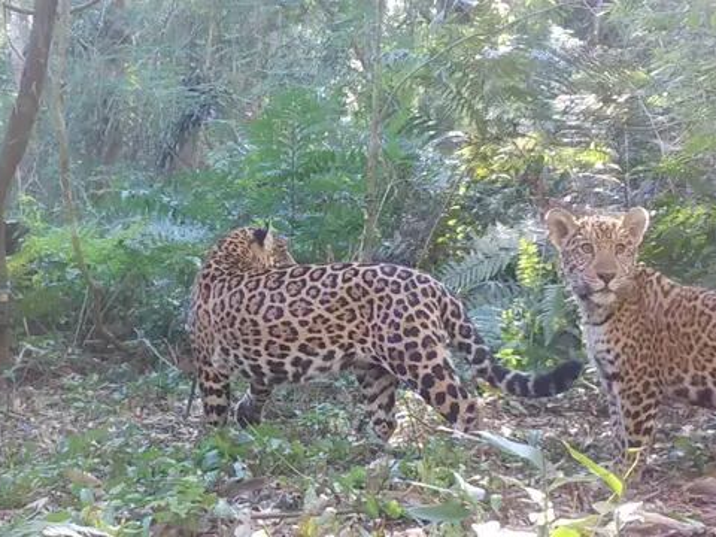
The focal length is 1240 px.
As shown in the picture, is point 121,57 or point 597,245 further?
point 121,57

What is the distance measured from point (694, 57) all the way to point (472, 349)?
3.24 meters

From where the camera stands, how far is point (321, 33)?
17.8 m

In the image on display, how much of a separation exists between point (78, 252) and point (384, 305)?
336 cm

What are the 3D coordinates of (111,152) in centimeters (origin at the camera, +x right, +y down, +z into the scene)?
(-422, -198, 2114)

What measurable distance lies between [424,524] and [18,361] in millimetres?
5639

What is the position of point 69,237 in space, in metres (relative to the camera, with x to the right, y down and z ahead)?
(-2.57, -0.27, 11.02)

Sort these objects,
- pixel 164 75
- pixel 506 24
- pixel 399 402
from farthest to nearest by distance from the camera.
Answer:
pixel 164 75 > pixel 506 24 > pixel 399 402

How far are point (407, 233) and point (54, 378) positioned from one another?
12.1 ft

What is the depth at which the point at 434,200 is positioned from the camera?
38.6ft

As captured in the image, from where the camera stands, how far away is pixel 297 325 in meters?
8.06

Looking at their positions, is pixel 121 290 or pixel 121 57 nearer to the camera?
pixel 121 290

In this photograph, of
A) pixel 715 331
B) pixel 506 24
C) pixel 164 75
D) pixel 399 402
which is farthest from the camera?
pixel 164 75

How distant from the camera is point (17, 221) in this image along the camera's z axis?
12079 mm

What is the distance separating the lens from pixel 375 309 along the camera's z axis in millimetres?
7800

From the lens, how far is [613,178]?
33.5 feet

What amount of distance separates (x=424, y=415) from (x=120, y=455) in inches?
96.7

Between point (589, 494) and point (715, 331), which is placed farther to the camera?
point (715, 331)

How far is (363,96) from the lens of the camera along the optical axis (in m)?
11.1

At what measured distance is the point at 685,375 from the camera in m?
7.08

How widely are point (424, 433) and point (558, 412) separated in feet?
5.50

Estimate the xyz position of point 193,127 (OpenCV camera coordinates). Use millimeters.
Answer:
(-2663, -2277, 20015)

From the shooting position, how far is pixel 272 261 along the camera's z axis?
364 inches
